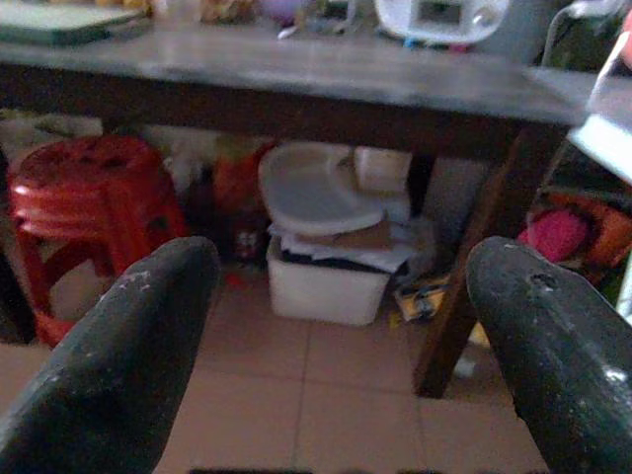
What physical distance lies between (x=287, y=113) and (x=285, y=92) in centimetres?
3.5

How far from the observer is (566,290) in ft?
0.23

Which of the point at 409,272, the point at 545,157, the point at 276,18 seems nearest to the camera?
the point at 545,157

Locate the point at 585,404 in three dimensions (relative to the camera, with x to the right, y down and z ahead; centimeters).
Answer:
(3.9, 2.5, 5.9)

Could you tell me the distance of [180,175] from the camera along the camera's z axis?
1.14 meters

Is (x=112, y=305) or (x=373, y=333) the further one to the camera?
(x=373, y=333)

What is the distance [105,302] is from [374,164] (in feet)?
3.43

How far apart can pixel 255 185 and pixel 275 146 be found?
0.527ft

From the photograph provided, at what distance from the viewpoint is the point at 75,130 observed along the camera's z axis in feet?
3.85

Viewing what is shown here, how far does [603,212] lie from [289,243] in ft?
2.50

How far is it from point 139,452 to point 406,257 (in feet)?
3.09

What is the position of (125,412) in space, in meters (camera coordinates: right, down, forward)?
(-0.029, 0.027, 0.061)

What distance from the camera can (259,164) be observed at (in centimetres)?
115.8

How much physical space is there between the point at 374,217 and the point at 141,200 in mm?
545

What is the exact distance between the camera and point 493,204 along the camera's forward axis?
2.075 feet

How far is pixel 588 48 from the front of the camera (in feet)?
2.99

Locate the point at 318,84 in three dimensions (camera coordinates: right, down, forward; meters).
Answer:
(-0.001, -0.198, 0.527)

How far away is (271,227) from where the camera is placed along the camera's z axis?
39.62 inches

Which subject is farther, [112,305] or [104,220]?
[104,220]

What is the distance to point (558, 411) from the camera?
0.209 ft

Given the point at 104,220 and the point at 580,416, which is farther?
the point at 104,220

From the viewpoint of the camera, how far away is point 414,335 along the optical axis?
1.10m

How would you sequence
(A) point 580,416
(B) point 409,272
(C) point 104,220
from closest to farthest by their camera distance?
(A) point 580,416
(C) point 104,220
(B) point 409,272
